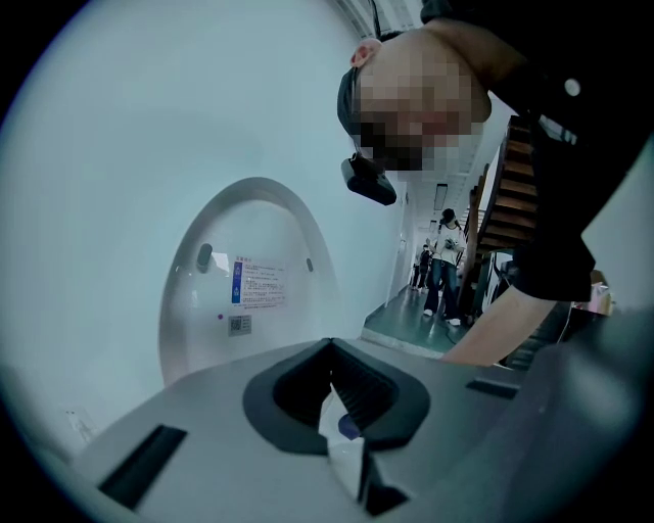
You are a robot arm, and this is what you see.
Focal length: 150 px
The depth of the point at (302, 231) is 41 centimetres.
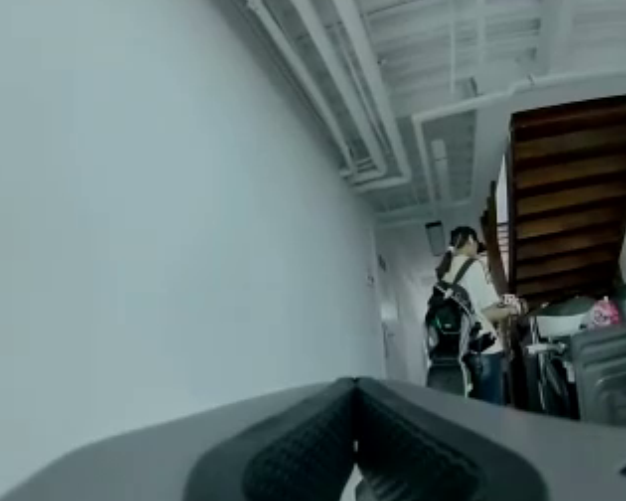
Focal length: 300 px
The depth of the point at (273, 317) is 111 centimetres.
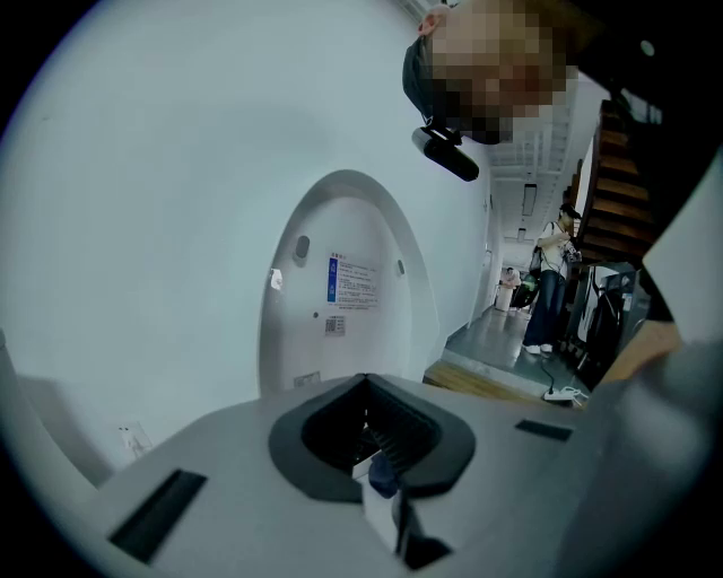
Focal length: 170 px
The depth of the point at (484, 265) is 189 centimetres.
